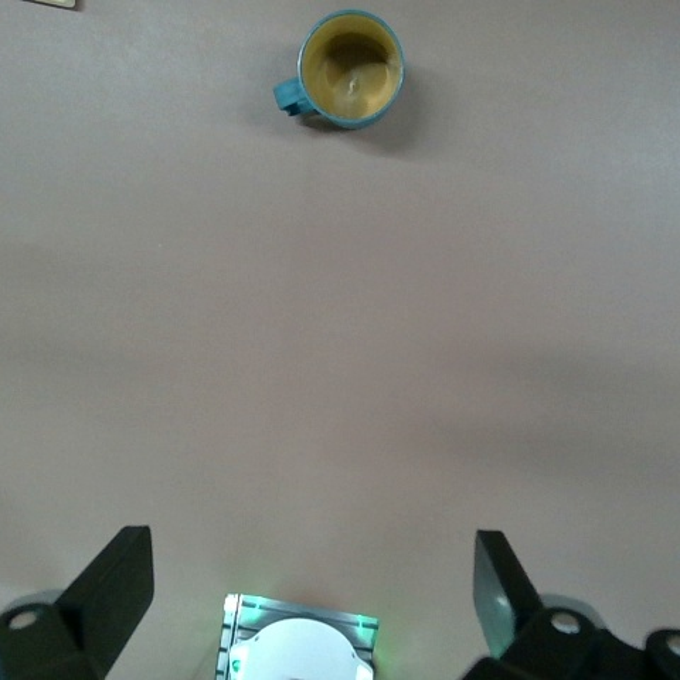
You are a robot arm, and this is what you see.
distance from fingertips to the handle	39.3 centimeters
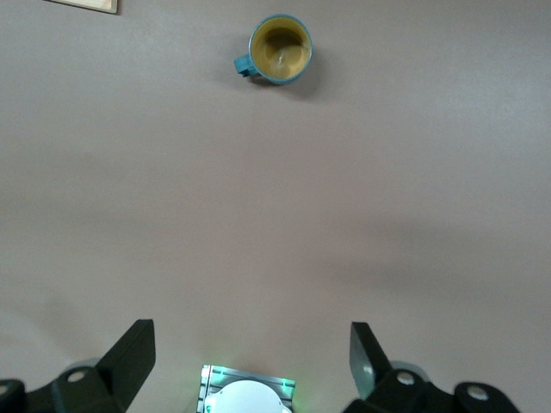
distance from fingertips to the handle	39.3 centimeters
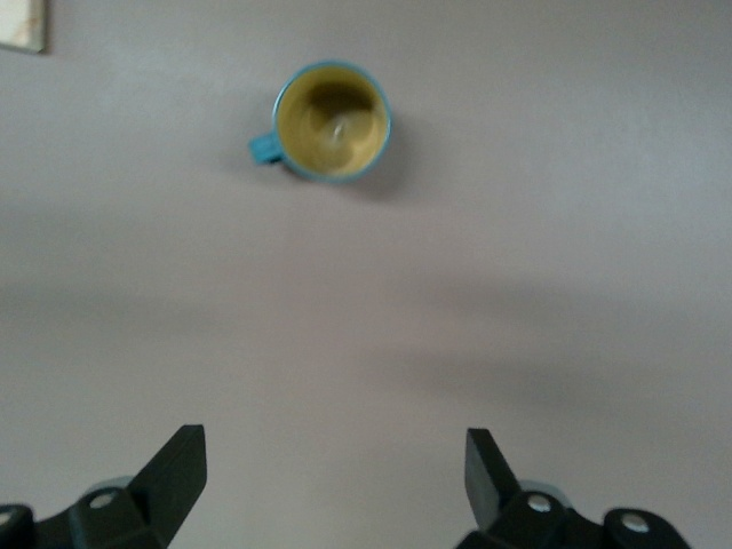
distance from fingertips to the cup	31.3 centimeters
